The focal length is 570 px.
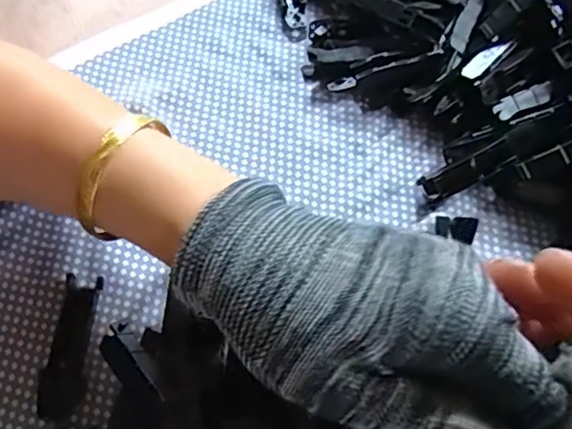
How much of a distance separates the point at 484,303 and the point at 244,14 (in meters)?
0.28

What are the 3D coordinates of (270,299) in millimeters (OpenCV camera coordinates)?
(-5, 24, 164)

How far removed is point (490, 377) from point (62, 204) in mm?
173

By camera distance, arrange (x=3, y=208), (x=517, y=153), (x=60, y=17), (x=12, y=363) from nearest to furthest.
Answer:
(x=12, y=363) → (x=3, y=208) → (x=517, y=153) → (x=60, y=17)

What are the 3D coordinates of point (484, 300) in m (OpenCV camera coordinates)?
(0.052, 0.023, 0.161)

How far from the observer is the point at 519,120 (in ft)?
1.09

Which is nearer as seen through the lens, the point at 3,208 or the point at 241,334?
the point at 241,334

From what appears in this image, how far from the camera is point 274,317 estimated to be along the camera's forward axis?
16.2cm

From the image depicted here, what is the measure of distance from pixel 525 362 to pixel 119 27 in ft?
1.01

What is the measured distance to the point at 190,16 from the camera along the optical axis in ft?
1.23

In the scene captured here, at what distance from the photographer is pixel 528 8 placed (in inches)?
14.40

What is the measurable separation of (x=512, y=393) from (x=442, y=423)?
0.77 inches

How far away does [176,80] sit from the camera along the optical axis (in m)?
0.35

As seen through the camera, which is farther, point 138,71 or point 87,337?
point 138,71

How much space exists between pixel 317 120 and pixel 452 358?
214 millimetres

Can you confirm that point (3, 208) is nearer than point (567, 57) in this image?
Yes

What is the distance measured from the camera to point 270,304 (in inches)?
6.44

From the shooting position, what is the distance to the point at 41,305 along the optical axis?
270mm

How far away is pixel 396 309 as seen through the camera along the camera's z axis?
0.511 feet

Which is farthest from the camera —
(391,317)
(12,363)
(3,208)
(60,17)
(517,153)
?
(60,17)

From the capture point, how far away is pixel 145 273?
0.28 metres

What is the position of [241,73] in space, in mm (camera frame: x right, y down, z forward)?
(-29, -87, 357)

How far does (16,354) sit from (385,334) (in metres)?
0.19
